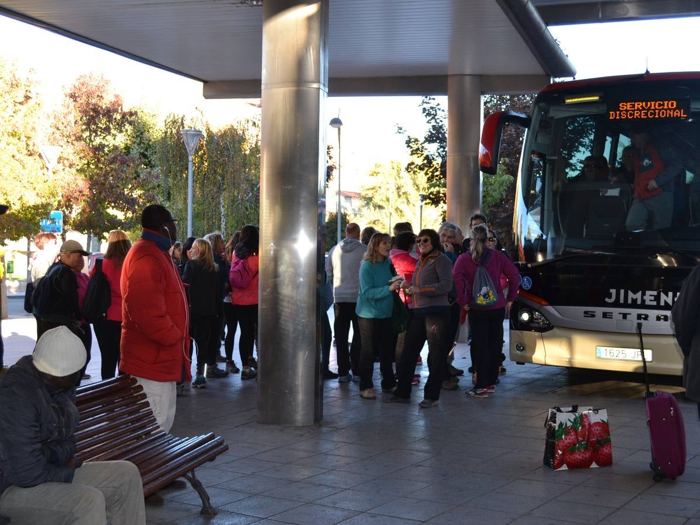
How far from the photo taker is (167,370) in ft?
21.9

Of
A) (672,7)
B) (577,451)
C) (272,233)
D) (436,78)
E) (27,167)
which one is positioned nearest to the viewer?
(577,451)

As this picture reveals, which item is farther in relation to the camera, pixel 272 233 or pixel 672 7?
pixel 672 7

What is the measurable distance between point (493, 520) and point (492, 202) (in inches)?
951

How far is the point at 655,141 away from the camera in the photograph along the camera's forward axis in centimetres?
1059

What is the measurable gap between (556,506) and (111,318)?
5.91m

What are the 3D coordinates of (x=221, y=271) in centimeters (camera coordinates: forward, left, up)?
(1231, 167, -12)

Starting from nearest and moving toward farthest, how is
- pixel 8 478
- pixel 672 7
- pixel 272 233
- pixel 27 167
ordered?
1. pixel 8 478
2. pixel 272 233
3. pixel 672 7
4. pixel 27 167

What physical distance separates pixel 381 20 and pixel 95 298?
21.7ft

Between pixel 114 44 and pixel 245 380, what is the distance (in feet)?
22.9

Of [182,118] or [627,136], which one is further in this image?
[182,118]

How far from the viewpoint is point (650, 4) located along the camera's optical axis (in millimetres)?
14027

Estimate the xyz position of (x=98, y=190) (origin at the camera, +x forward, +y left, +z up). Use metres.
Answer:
(43.19, 11.51, 3.29)

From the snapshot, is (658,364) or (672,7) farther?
(672,7)

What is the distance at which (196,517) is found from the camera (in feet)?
20.0

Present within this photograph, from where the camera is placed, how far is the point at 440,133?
90.0ft

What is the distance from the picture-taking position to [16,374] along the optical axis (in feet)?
14.1

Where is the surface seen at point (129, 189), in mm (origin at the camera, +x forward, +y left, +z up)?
(45193, 10562, 3502)

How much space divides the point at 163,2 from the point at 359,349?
222 inches

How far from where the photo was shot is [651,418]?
23.0 ft

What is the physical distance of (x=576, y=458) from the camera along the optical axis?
7399 mm

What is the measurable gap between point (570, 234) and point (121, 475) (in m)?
7.11

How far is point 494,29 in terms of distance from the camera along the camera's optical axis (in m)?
14.9
